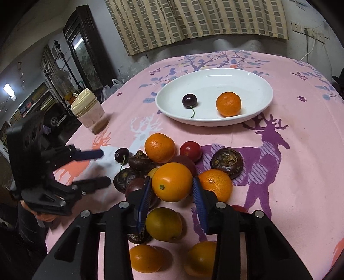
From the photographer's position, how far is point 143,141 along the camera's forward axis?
0.822 ft

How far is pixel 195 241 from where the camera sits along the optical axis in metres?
0.115

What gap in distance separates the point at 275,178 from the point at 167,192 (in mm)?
134

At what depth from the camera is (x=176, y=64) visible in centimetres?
51.4

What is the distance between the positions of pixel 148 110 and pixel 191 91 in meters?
0.121

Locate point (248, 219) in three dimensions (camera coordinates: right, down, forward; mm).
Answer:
(49, 47, 65)

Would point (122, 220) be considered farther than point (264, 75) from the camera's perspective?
No

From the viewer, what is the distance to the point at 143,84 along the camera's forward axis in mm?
460

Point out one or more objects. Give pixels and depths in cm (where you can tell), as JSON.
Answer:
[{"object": "large orange", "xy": [172, 182], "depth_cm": 10.5}, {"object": "pink tabletop", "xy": [301, 134]}, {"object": "cherry", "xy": [189, 100], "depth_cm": 25.0}, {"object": "lidded cup", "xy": [89, 111], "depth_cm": 29.2}, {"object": "yellow-green fruit", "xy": [164, 224], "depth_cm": 11.0}, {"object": "white plate", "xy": [215, 123], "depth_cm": 18.3}]

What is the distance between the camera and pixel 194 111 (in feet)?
0.813

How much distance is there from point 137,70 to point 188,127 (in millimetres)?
1106

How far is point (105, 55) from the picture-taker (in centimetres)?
115.6

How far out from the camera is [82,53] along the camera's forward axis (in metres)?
1.047

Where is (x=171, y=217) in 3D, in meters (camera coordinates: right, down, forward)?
(-0.001, 0.069, 0.116)

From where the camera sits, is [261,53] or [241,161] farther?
[261,53]

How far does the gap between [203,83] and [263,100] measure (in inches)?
6.82

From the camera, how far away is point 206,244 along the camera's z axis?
92 mm

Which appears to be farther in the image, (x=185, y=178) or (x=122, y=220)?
(x=185, y=178)
